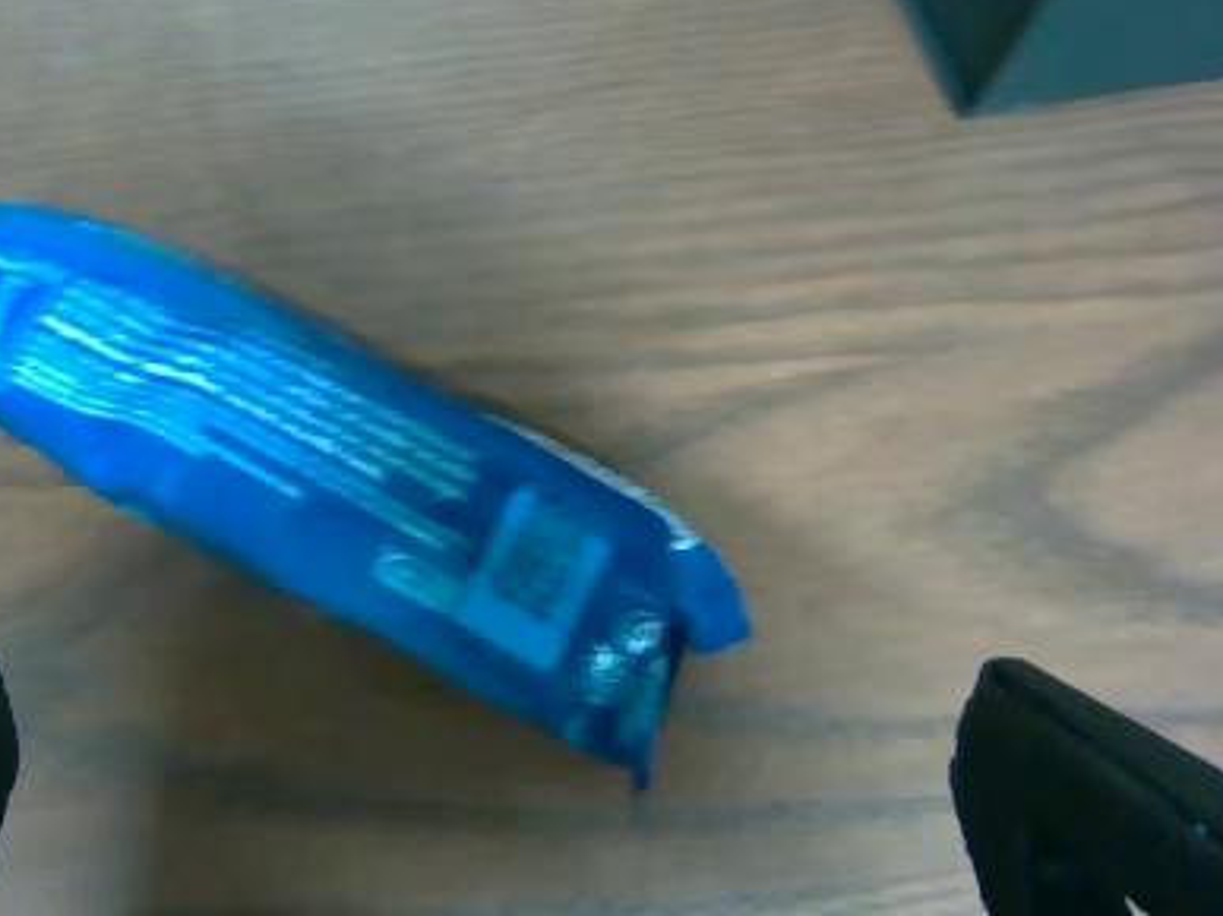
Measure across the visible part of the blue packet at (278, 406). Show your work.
Actual span ≈ 4.3 cm
Endpoints: (205, 545), (320, 327)
Apparent span = √((320 − 205)² + (545 − 327)²) = 246 px
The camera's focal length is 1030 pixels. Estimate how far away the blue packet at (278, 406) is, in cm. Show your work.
Depth = focal length × actual span ÷ apparent span = 1030 × 4.3 ÷ 246 = 18.0 cm
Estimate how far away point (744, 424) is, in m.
0.21
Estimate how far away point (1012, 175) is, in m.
0.24
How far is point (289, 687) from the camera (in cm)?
19.0
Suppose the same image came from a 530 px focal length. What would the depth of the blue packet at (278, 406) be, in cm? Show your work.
Depth = focal length × actual span ÷ apparent span = 530 × 4.3 ÷ 246 = 9.3 cm
